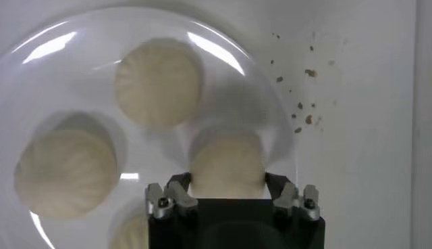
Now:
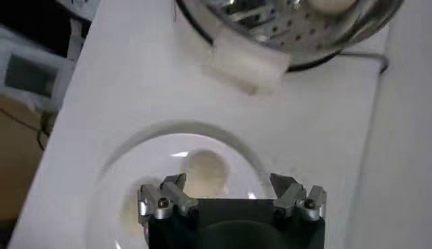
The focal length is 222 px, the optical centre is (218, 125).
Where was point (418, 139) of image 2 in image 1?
out of view
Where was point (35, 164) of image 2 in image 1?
out of view
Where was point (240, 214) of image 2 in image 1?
on the gripper
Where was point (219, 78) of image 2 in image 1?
out of view
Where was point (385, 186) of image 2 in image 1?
out of view
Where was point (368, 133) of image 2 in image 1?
out of view
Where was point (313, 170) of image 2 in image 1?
[325, 53]
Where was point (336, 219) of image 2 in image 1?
[370, 121]
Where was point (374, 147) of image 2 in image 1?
[414, 0]
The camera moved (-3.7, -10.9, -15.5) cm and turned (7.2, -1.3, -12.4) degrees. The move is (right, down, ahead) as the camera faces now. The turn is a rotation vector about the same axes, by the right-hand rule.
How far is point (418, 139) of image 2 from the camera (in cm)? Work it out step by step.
Match in image 1: out of view, so can't triangulate
Depth ~ 39.2 cm
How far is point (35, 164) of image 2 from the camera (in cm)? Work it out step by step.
Match in image 1: out of view, so can't triangulate
Depth ~ 104.2 cm
